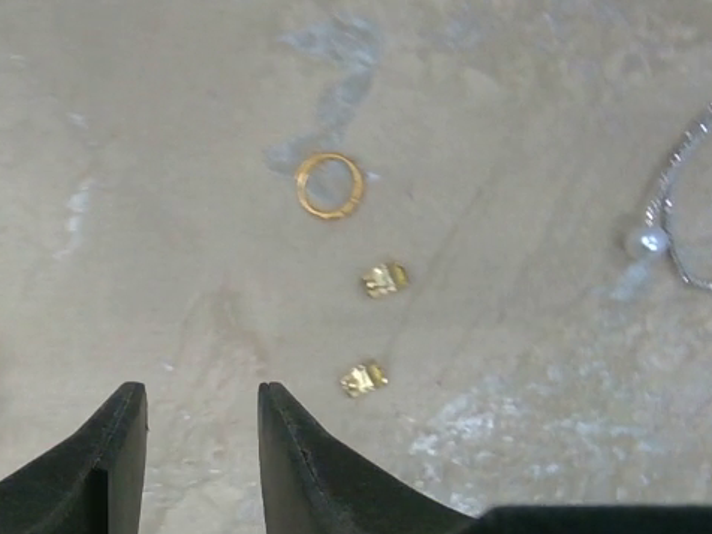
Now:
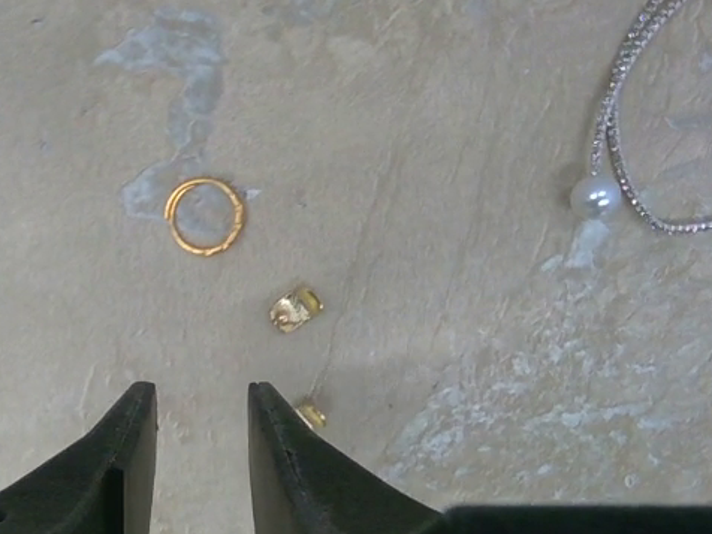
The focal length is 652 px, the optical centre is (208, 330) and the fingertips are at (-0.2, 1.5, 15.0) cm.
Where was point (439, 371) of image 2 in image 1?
[485, 361]
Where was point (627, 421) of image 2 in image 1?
[629, 440]
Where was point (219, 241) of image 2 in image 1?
[335, 209]
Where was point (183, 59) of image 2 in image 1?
[345, 55]
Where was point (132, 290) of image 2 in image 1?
[251, 234]
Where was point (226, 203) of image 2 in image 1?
[349, 179]
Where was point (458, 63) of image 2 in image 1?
[559, 112]
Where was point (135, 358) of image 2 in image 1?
[237, 292]
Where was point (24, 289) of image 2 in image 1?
[161, 211]
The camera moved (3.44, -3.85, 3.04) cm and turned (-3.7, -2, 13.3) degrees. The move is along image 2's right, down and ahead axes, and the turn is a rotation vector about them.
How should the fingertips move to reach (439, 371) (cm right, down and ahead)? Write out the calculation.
Same point in image 1: (485, 361)
Lens distortion: small
Corrected for the turn = (485, 361) rotated by (3.7, 2, -13.3) degrees = (508, 251)
Shift in y = 251 - 371 = -120 px
Pixels from centre = 251 - 330 = -79 px
Depth = (focal length * move down - pixels from centre * move ahead) / shift = (652 * (-3.85) - (-79) * 3.04) / (-120) = (-2510.2 - (-240.16)) / (-120) = -2270.04 / (-120) = 18.9 cm
Right of the camera = (x - centre x) * depth / focal length = (439 - 208) * 18.9 / 652 = 6.7 cm
Down from the camera = (y - centre y) * depth / focal length = (371 - 330) * 18.9 / 652 = 1.2 cm
Offset = (right, down, depth) - fingertips = (6.7, 1.2, 18.9) - (-0.2, 1.5, 15.0) = (6.9, -0.3, 3.9) cm
Between the fingers? no
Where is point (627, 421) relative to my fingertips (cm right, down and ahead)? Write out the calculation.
Same point in image 1: (629, 440)
Lens distortion: small
Corrected for the turn = (629, 440) rotated by (3.7, 2, -13.3) degrees = (670, 296)
Shift in y = 296 - 421 = -125 px
Pixels from centre = 296 - 330 = -34 px
Depth = (focal length * move down - pixels from centre * move ahead) / shift = (652 * (-3.85) - (-34) * 3.04) / (-125) = (-2510.2 - (-103.36)) / (-125) = -2406.84 / (-125) = 19.3 cm
Right of the camera: about 12.6 cm
Down from the camera: about 2.7 cm
Offset = (right, down, depth) - fingertips = (12.6, 2.7, 19.3) - (-0.2, 1.5, 15.0) = (12.8, 1.2, 4.3) cm
Between the fingers? no
